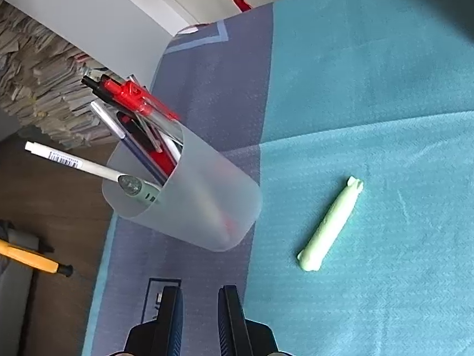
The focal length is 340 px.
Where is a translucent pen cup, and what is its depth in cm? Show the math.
Pixel: (208, 204)
Endpoints: (157, 230), (218, 152)
Size in pixels = √((218 - 157)² + (230 - 152)²) = 99 px
Physical size ≈ 6.3 cm
Distance = focal length × physical size / size in pixels = 340 × 6.3 / 99 = 21.6 cm
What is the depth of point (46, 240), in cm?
159.1
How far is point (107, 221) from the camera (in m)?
1.308
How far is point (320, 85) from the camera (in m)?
0.258
